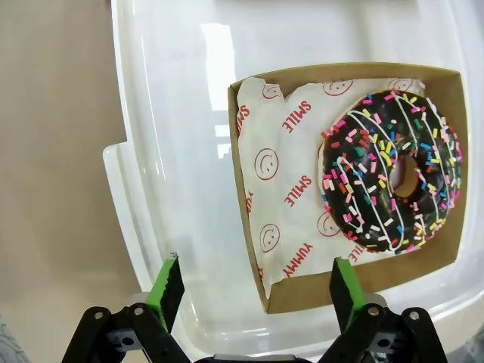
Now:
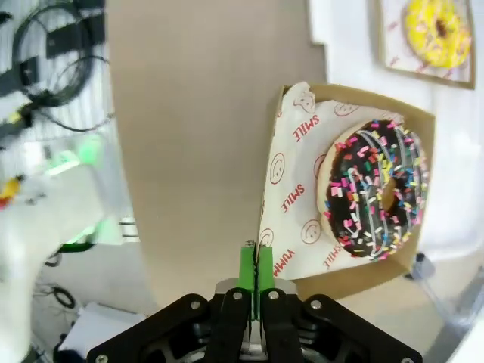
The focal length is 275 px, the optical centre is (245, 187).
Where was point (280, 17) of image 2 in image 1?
out of view
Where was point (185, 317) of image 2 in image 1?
on the gripper
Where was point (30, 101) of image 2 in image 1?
out of view
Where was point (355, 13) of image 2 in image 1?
out of view
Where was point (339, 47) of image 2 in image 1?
out of view
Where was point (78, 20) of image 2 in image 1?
out of view
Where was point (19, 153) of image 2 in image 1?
out of view
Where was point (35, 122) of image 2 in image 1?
out of view
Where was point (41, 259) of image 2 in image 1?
out of view
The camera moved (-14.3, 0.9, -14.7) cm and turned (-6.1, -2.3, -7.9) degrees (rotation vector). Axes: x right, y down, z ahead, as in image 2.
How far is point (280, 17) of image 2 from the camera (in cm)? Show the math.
Same point in image 1: out of view, so can't triangulate
Estimated depth ~ 25.9 cm
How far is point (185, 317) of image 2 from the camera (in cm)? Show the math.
Same point in image 1: it moves with the camera, so can't triangulate
Estimated depth ~ 9.0 cm
